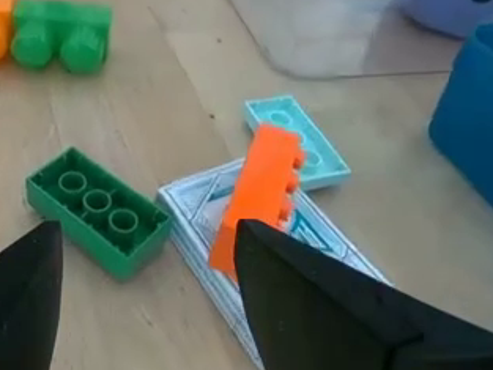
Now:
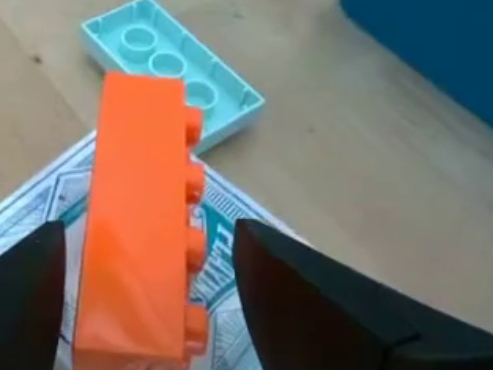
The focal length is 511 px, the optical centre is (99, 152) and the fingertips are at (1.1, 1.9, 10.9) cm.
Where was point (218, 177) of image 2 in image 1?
[309, 199]
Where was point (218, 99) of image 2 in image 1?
[320, 163]
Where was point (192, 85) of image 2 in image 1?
[307, 152]
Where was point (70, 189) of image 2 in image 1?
[223, 182]
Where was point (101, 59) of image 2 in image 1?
[253, 125]
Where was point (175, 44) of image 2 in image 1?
[302, 127]
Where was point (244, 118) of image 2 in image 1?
[335, 178]
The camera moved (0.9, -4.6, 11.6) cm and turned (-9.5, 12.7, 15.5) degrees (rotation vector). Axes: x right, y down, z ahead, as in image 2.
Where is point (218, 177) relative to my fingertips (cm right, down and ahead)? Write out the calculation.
In image 1: (309, 199)
Lens distortion: small
Without the rotation = (309, 199) rotated by (9.5, -12.7, -15.5) degrees = (181, 75)
Disparity in y = 75 − 177 = -102 px
Pixels from centre = 75 − 152 = -77 px
Depth = (focal length × move down − pixels from centre × move ahead) ÷ disparity = (511 × (-4.6) − (-77) × 11.6) ÷ (-102) = (-2350.6 − (-893.2)) ÷ (-102) = -1457.4 ÷ (-102) = 14.3 cm
Right of the camera = (x − centre x) × depth ÷ focal length = (218 − 99) × 14.3 ÷ 511 = 3.3 cm
Down from the camera = (y − centre y) × depth ÷ focal length = (177 − 152) × 14.3 ÷ 511 = 0.7 cm
Offset = (right, down, depth) − fingertips = (3.3, 0.7, 14.3) − (1.1, 1.9, 10.9) = (2.2, -1.2, 3.4) cm
Between the fingers? no
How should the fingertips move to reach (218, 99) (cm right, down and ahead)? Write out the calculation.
In image 1: (320, 163)
Lens distortion: small
Without the rotation = (320, 163) rotated by (9.5, -12.7, -15.5) degrees = (183, 38)
Disparity in y = 38 − 99 = -61 px
Pixels from centre = 38 − 152 = -114 px
Depth = (focal length × move down − pixels from centre × move ahead) ÷ disparity = (511 × (-4.6) − (-114) × 11.6) ÷ (-61) = (-2350.6 − (-1322.4)) ÷ (-61) = -1028.2 ÷ (-61) = 16.9 cm
Right of the camera = (x − centre x) × depth ÷ focal length = (218 − 99) × 16.9 ÷ 511 = 3.9 cm
Down from the camera = (y − centre y) × depth ÷ focal length = (99 − 152) × 16.9 ÷ 511 = -1.8 cm
Offset = (right, down, depth) − fingertips = (3.9, -1.8, 16.9) − (1.1, 1.9, 10.9) = (2.8, -3.7, 6.0) cm
Between the fingers? no
